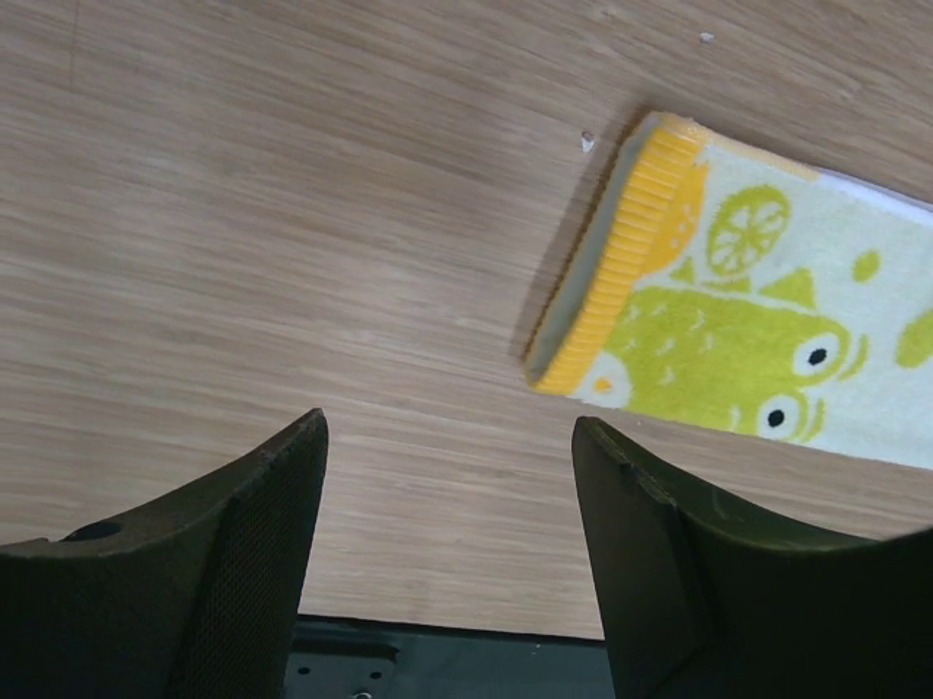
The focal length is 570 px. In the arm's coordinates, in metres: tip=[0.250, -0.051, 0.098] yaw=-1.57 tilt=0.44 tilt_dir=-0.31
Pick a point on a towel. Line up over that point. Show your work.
Towel: pixel (744, 291)
Going straight down, the gripper lands at: (424, 300)
Gap right in the picture ≈ 0.137 m
Gap up in the picture ≈ -0.001 m
Picture right, in the arm's axes = (cos(yaw), sin(yaw)) = (cos(-1.57), sin(-1.57)) = (0.001, -1.000)
Picture up, in the arm's axes = (-sin(yaw), cos(yaw)) = (1.000, 0.001)
Move = gap right × picture right + gap up × picture up = 0.137 × (0.001, -1.000) + (-0.001) × (1.000, 0.001) = (-0.001, -0.137) m
New position = tip + move = (0.250, -0.051) + (-0.001, -0.137) = (0.249, -0.188) m
Distance to move = √((-0.001)² + (-0.137)²) = 0.137 m
Lined up already (within 0.02 m)? 0.137 ≥ 0.02, so no
